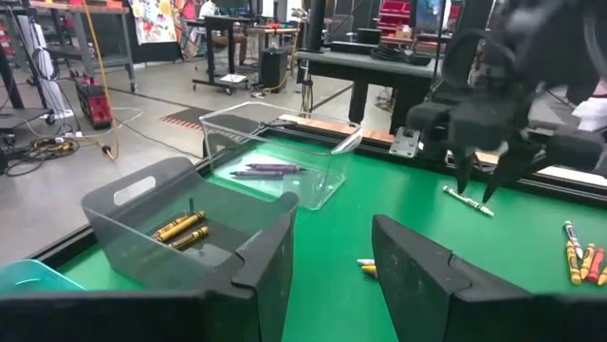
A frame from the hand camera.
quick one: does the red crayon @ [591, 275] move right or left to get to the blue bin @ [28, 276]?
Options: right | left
left
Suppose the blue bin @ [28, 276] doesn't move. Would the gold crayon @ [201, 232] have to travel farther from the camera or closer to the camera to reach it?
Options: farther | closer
closer
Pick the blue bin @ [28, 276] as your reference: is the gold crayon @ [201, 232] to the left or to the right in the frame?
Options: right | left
right
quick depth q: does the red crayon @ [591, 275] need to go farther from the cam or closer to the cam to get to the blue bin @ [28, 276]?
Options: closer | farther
closer
